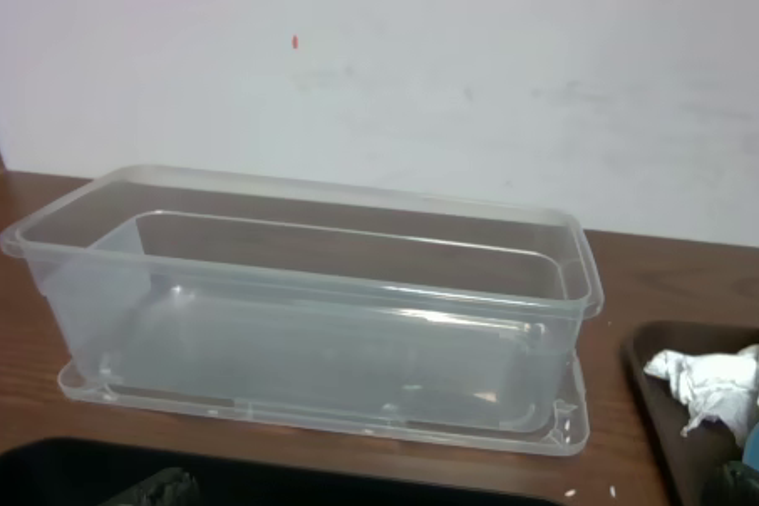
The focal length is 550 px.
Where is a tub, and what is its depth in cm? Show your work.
Position in the image: (312, 302)
Edge pixels: (32, 273), (576, 335)
Span in the image = sqrt((576 - 32)^2 + (335 - 273)^2) = 548 px
Actual span: about 29.5 cm
Depth = focal length * actual span / span in the image = 550 * 29.5 / 548 = 29.6 cm
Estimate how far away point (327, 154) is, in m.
0.594
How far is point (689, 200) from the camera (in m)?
0.596
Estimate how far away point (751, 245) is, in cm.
61.5
